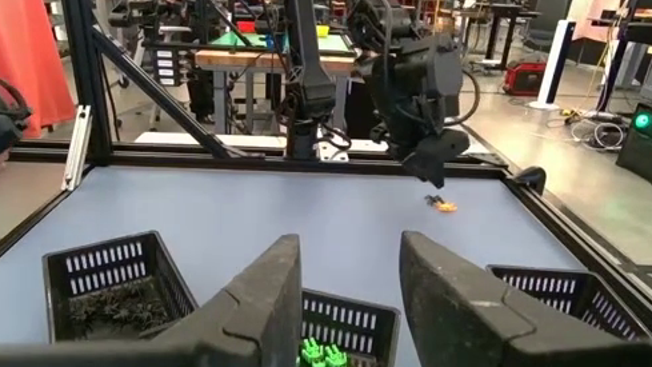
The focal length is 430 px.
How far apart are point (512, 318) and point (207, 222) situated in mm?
566

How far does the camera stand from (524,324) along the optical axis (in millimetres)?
63

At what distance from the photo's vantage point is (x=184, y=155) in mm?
775

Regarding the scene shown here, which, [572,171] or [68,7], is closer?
[68,7]

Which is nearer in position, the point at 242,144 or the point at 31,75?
the point at 242,144

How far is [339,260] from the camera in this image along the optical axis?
53.4 cm

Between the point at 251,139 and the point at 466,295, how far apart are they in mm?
853

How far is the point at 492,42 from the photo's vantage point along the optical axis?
194.42 inches

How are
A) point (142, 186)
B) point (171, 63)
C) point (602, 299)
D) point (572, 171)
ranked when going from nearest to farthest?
point (602, 299)
point (142, 186)
point (171, 63)
point (572, 171)

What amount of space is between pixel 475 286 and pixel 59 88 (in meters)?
3.617

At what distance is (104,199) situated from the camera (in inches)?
25.07

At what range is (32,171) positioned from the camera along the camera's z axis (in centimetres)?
70.5

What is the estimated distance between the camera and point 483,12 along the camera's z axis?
4837 mm

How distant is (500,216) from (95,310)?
0.560 m

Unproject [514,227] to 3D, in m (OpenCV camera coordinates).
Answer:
(0.273, 0.064, 0.642)

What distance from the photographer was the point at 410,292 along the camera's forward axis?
9.6cm

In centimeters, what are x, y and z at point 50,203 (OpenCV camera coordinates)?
(-39.8, 2.9, 60.2)

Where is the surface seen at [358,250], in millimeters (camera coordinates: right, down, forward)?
(41, 85, 559)

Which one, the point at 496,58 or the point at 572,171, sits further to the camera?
the point at 496,58

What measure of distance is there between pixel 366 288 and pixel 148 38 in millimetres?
1965

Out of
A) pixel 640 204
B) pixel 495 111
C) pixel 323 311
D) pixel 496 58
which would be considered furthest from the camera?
pixel 496 58

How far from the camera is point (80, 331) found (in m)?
0.397

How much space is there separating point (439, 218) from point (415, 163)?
95 mm
